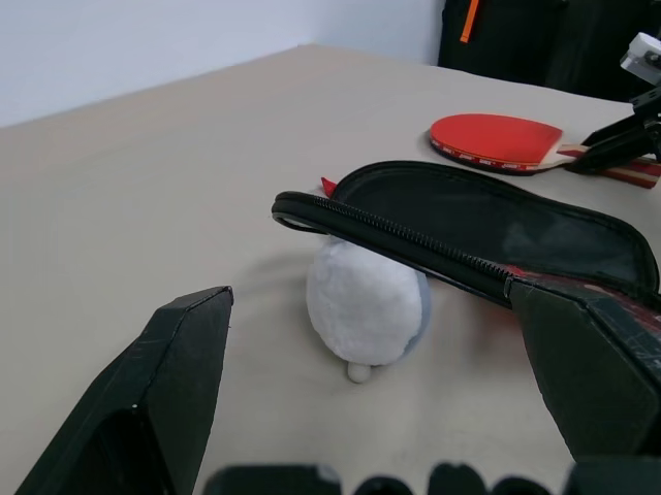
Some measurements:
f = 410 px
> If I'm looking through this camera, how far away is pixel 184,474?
approximately 68 millimeters
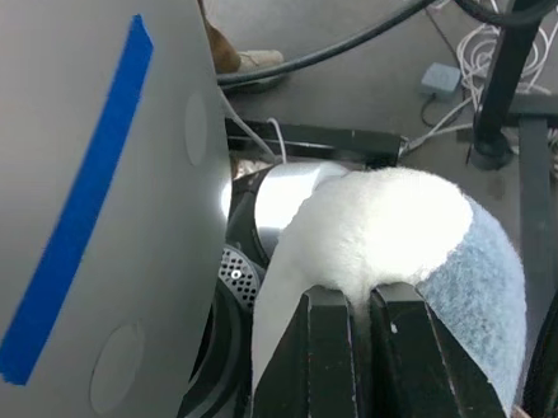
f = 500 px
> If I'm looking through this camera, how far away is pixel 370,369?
approximately 81 millimeters
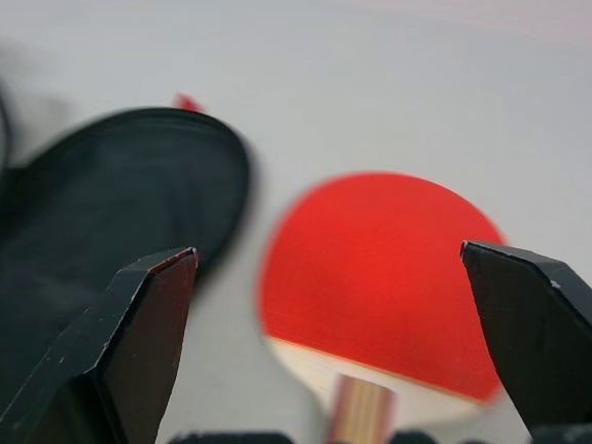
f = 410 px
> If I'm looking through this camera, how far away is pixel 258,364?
approximately 211 millimeters
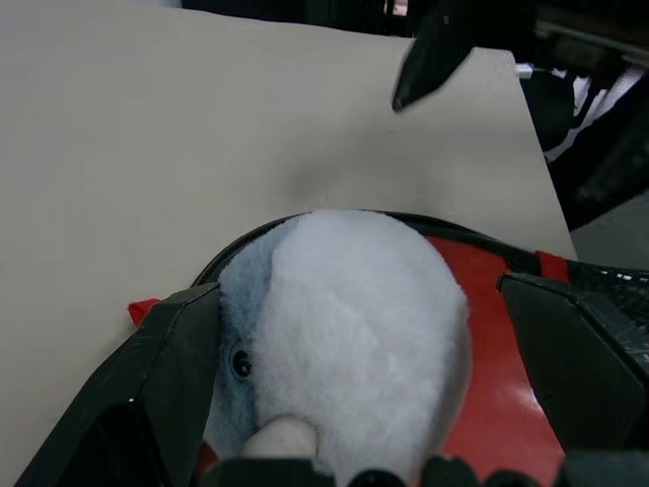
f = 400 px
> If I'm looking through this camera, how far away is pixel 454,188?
approximately 260 millimeters
